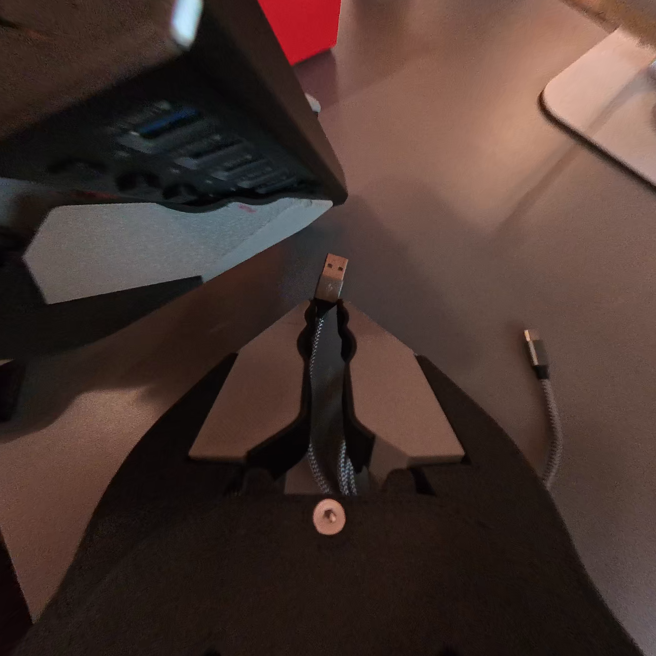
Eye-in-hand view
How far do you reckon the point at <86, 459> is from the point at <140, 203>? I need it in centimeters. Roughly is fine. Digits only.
15
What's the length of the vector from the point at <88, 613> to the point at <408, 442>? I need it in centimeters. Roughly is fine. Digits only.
6
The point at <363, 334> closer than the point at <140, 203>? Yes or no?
No
